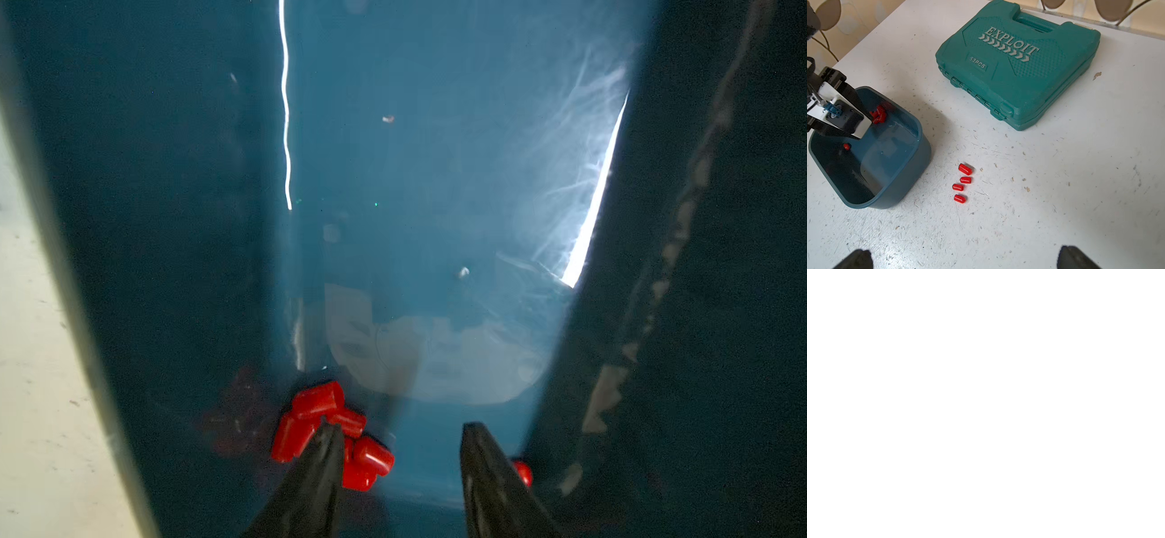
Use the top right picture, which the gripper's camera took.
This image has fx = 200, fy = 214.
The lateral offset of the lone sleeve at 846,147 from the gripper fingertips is 25.0 centimeters to the left.
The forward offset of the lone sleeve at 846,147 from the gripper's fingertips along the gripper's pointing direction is 31.9 centimeters.
